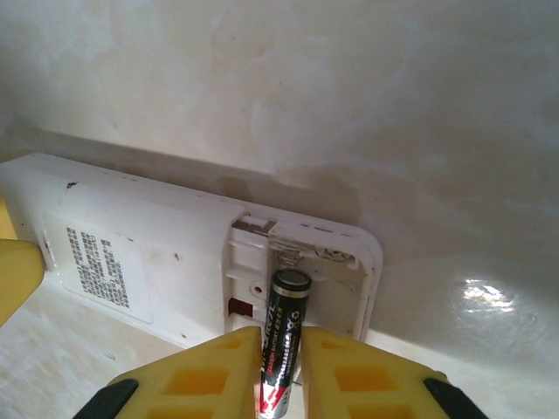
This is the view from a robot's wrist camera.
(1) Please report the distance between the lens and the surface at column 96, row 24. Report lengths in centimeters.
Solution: In camera coordinates, the surface at column 96, row 24 has a depth of 9.4 cm.
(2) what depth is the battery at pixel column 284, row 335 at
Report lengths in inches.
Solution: The distance between the lens and the battery at pixel column 284, row 335 is 3.5 in.
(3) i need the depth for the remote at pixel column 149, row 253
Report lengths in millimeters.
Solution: The z-distance from the camera to the remote at pixel column 149, row 253 is 95 mm.
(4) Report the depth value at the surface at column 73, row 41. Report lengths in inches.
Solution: The surface at column 73, row 41 lies at roughly 3.9 in from the camera.
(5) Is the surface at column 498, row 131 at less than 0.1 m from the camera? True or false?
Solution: True.
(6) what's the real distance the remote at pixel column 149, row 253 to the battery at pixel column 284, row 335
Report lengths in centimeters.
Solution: Measured point to point, the remote at pixel column 149, row 253 and the battery at pixel column 284, row 335 are 4.3 cm apart.
